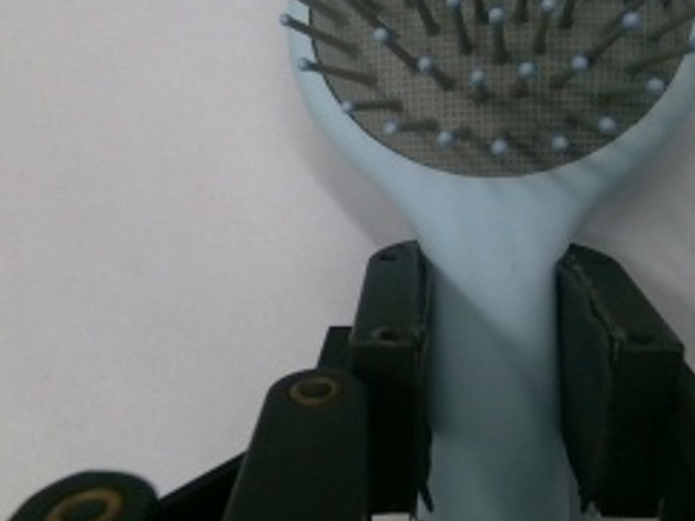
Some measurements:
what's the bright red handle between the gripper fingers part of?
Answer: the handle there is actually light blue, not red, and it's part of a hairbrush.
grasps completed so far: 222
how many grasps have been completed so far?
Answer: 222 grasps
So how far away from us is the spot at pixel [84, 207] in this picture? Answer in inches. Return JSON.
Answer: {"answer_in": 5.1}
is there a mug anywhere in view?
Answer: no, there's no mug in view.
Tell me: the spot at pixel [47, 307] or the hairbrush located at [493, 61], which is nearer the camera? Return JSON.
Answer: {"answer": "hairbrush located at [493, 61]"}
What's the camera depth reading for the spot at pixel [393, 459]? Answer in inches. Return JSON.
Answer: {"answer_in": 2.7}
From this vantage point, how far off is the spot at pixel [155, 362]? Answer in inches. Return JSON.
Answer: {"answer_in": 4.8}
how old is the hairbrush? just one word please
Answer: unknown
